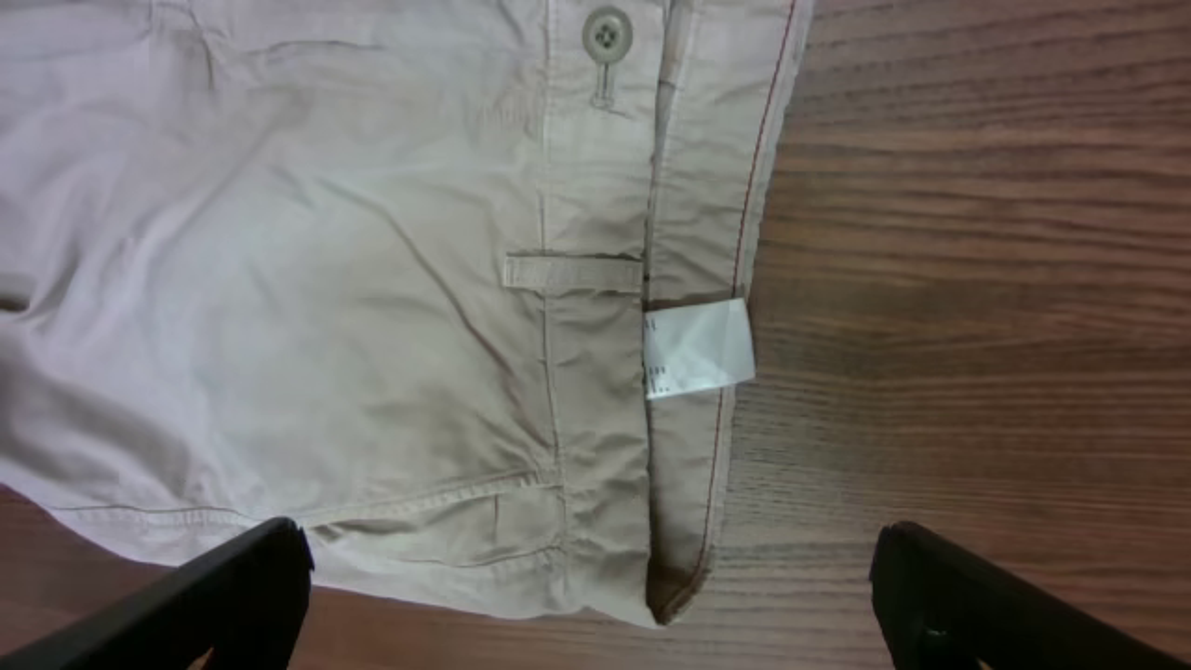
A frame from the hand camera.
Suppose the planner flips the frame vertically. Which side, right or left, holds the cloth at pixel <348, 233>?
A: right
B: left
B
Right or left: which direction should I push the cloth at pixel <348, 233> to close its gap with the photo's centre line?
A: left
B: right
B
